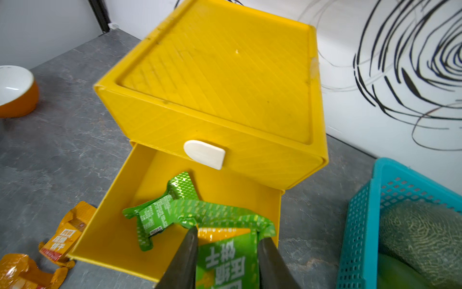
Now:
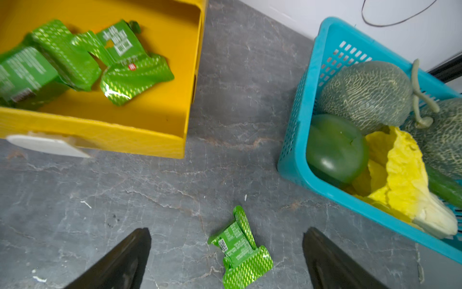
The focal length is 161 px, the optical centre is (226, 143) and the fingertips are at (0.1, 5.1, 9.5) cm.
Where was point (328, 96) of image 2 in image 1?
[388, 231]
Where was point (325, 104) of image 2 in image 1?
[385, 239]
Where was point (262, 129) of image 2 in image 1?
[315, 248]
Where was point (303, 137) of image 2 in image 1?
out of view
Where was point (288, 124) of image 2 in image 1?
[342, 246]
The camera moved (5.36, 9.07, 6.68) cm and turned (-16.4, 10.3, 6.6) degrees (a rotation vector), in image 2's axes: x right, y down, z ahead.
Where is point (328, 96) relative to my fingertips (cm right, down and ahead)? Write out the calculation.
In image 1: (388, 231)
Lens distortion: small, but non-square pixels can throw off triangulation
Depth by eye ≈ 26.0 cm
Right of the camera ≈ 16.5 cm
Down from the camera ≈ -7.2 cm
From the fingertips = (right, down, depth) − fingertips = (16.5, -7.2, 26.0) − (0.1, 5.1, 9.5) = (16.4, -12.3, 16.5) cm
If I closed now, would that point be between the fingertips? no
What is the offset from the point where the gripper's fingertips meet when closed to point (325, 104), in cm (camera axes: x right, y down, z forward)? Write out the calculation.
In image 1: (385, 239)
Lens distortion: small, but non-square pixels can throw off triangulation
Depth by eye ≈ 26.5 cm
Right of the camera ≈ 16.3 cm
Down from the camera ≈ -6.0 cm
From the fingertips = (right, down, depth) − fingertips = (16.3, -6.0, 26.5) − (0.1, 5.1, 9.5) = (16.2, -11.1, 17.0) cm
If I closed now, would that point be between the fingertips? no
